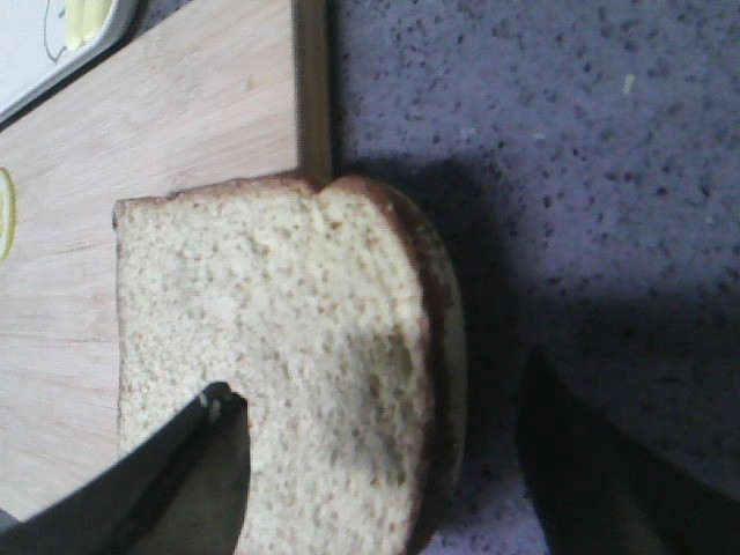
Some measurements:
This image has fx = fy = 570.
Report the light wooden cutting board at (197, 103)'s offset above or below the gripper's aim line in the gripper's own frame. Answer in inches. The up/down move of the end effector in its own frame that lines it up with the light wooden cutting board at (197, 103) is 2.0 in up.
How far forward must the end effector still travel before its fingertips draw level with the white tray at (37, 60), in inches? 11.1 in from the fingertips.
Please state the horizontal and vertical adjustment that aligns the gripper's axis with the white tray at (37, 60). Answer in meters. The in-plane displacement from the gripper axis to the white tray at (37, 60) amounts to 0.211 m to the left and 0.064 m up.
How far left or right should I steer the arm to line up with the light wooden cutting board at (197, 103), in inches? 2.7 in to the left, more or less.
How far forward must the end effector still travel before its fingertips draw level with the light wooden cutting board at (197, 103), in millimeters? 129 mm from the fingertips.
